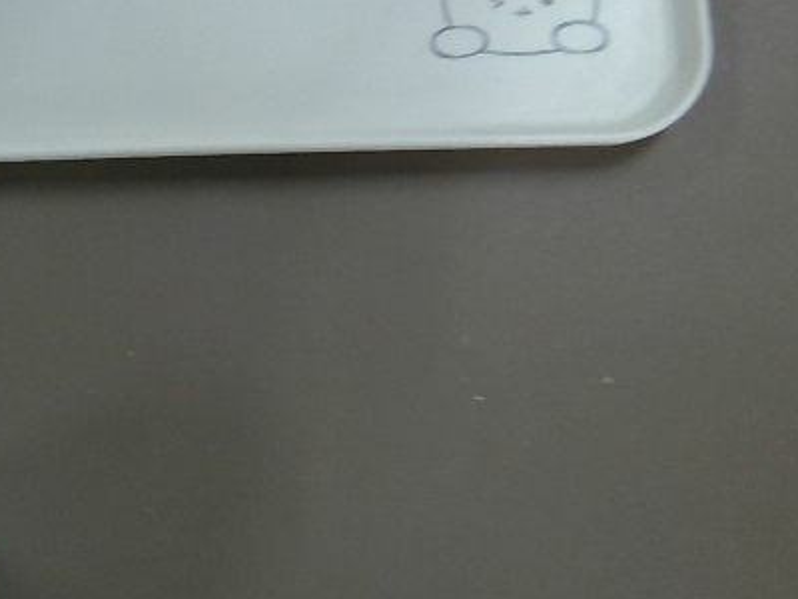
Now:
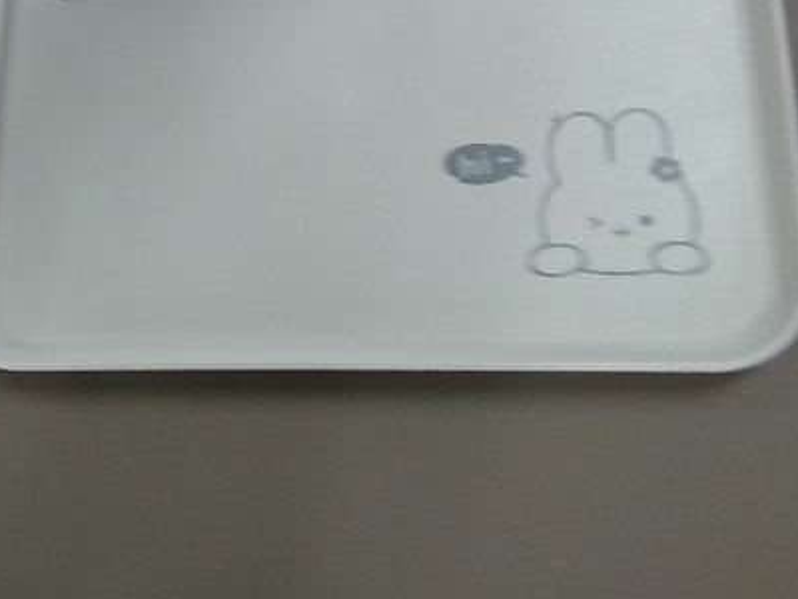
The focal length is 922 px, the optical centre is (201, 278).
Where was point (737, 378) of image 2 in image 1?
[636, 150]
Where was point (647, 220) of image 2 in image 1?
[548, 0]
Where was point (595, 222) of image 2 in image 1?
[497, 3]
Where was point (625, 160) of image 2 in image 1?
out of view
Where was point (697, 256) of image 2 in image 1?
[597, 34]
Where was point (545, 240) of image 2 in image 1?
[448, 22]
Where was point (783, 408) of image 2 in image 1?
[673, 178]
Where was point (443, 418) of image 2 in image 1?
[346, 199]
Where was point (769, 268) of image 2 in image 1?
[664, 43]
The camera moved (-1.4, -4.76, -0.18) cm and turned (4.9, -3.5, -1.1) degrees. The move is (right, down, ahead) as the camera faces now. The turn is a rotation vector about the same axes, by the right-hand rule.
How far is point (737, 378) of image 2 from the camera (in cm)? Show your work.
Same point in image 1: (636, 150)
Lens distortion: small
With the camera's turn undone = (636, 150) rotated by (-4.9, 3.5, 1.1) degrees = (705, 236)
Shift in y = 236 - 378 = -142 px
Pixels from centre = 236 - 278 = -42 px
Depth = (focal length · move down - pixels from centre · move ahead) / shift = (922 · (-4.76) - (-42) · (-0.18)) / (-142) = (-4388.72 - 7.56) / (-142) = -4396.28 / (-142) = 31.0 cm
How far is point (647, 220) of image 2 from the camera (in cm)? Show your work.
Same point in image 1: (548, 0)
Lens distortion: small
With the camera's turn undone = (548, 0) rotated by (-4.9, 3.5, 1.1) degrees = (610, 85)
Shift in y = 85 - 220 = -135 px
Pixels from centre = 85 - 278 = -193 px
Depth = (focal length · move down - pixels from centre · move ahead) / shift = (922 · (-4.76) - (-193) · (-0.18)) / (-135) = (-4388.72 - 34.74) / (-135) = -4423.46 / (-135) = 32.8 cm
